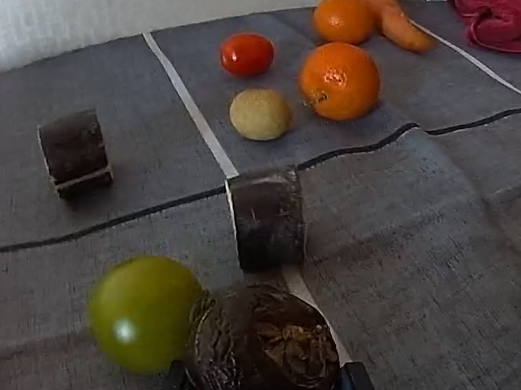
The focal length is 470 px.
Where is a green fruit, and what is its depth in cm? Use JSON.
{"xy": [144, 314], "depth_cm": 11.6}
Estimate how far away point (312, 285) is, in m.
0.156
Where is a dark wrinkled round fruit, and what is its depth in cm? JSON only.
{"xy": [262, 345], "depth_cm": 10.3}
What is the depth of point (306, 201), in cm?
18.5
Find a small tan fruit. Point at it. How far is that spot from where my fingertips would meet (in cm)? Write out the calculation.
Where the fingertips would meet: pixel (263, 371), depth ≈ 13.1 cm
Small tan fruit: pixel (260, 112), depth ≈ 20.3 cm
Ahead = object depth − fingertip depth = 20.3 − 13.1 = 7.2 cm
Right of the fingertips ≈ -0.2 cm
Down from the fingertips ≈ -9.6 cm
Distance = √(ahead² + right² + down²) = √(7.2² + (-0.2)² + (-9.6)²) = 12.0 cm
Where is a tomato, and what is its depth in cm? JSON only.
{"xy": [247, 55], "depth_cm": 25.1}
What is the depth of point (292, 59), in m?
0.277
